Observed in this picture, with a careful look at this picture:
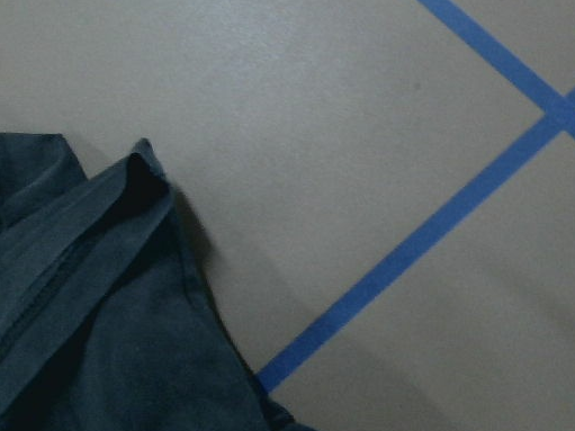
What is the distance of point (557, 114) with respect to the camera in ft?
0.73

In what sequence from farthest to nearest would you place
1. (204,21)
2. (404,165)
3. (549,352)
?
1. (204,21)
2. (404,165)
3. (549,352)

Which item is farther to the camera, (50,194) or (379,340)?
(50,194)

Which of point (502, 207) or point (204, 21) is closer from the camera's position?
point (502, 207)

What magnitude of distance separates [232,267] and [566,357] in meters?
0.14

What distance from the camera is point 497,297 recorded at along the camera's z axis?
21.2cm

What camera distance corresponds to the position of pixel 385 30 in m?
0.24

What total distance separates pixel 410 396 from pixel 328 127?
122 millimetres

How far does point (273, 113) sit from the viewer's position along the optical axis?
246 mm

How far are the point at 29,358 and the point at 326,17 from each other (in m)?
0.20

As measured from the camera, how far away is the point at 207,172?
0.806 feet

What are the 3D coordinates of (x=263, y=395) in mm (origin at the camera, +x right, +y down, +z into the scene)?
(-10, 76, 218)

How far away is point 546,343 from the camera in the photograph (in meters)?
0.21

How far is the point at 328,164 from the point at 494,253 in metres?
0.08

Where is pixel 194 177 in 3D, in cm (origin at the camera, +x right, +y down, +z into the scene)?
(-4.4, -1.8, 24.7)

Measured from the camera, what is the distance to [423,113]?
23.3 cm

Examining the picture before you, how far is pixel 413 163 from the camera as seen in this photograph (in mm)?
229

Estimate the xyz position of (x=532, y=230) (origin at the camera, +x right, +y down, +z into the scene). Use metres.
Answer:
(0.101, 0.006, 0.215)

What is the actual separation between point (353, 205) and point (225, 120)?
2.93 inches

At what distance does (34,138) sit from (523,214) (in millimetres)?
227

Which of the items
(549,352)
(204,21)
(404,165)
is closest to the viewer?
(549,352)

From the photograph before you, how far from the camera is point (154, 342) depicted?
205 mm

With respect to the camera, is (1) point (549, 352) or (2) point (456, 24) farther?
(2) point (456, 24)
